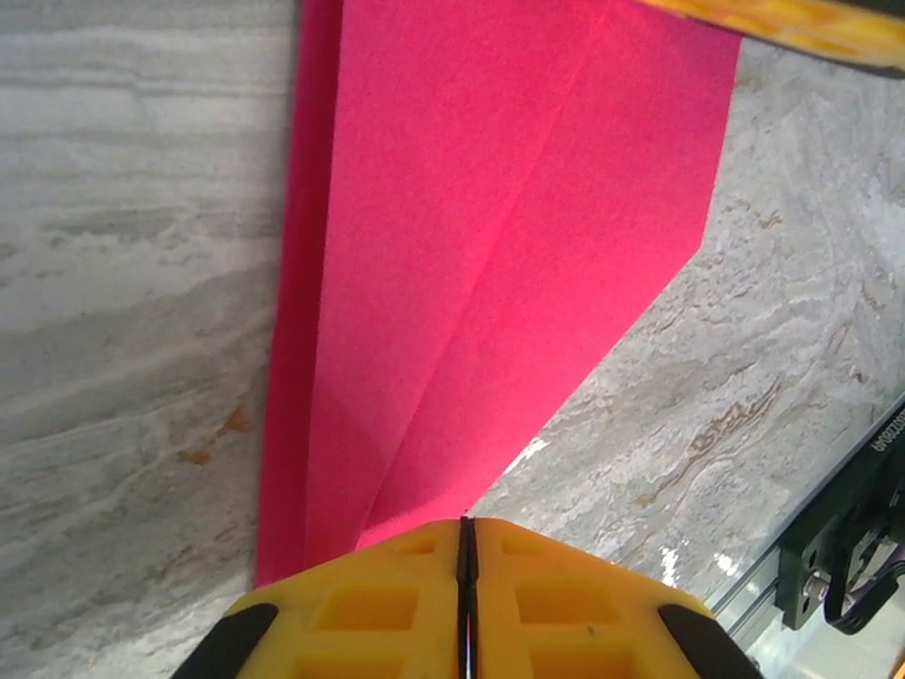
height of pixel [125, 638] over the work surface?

It's 0.0 centimetres up.

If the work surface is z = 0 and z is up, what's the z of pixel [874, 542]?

Its height is 1.8 centimetres.

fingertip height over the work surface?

The tips are 2.1 centimetres up.

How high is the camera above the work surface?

The camera is at 8.2 centimetres.

